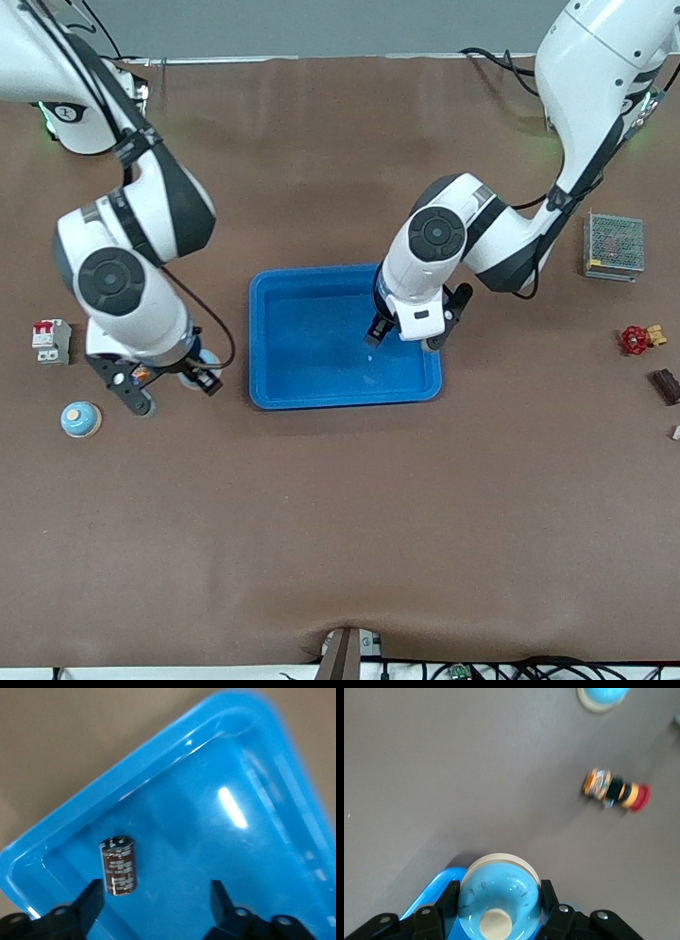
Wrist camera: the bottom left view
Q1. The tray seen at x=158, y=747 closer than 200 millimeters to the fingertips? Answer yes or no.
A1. Yes.

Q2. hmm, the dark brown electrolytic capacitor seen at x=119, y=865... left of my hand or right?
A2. Left.

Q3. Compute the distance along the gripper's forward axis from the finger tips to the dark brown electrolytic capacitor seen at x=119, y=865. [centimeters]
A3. About 0.6 centimeters.

